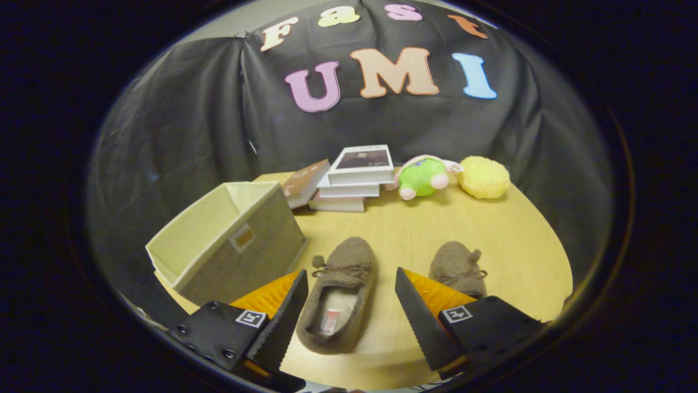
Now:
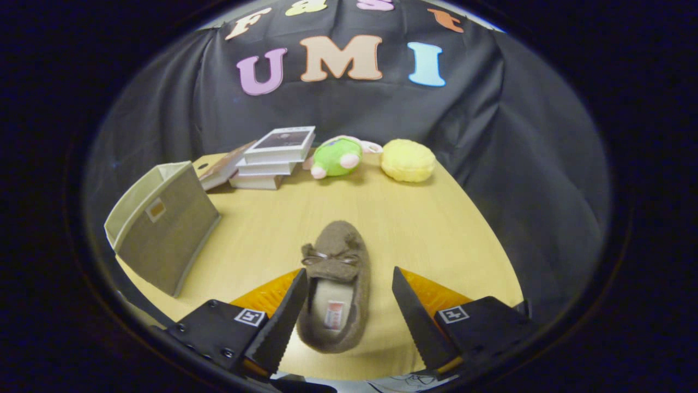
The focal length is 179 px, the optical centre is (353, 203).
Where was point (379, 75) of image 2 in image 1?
[436, 90]
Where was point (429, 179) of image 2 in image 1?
[504, 195]
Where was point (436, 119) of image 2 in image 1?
[496, 133]
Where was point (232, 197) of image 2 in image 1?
[316, 220]
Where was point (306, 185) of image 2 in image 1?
[393, 206]
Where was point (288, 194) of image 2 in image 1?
[376, 216]
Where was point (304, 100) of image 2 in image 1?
[367, 116]
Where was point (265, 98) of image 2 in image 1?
[324, 115]
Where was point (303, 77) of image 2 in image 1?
[363, 93]
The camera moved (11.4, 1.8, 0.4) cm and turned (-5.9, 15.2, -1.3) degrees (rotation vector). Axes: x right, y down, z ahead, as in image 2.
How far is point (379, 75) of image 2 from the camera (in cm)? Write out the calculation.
In image 1: (436, 90)
Lens distortion: too large to triangulate
Depth ≈ 57.2 cm
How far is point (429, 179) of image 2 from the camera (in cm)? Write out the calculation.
In image 1: (504, 195)
Lens distortion: too large to triangulate
Depth ≈ 50.8 cm
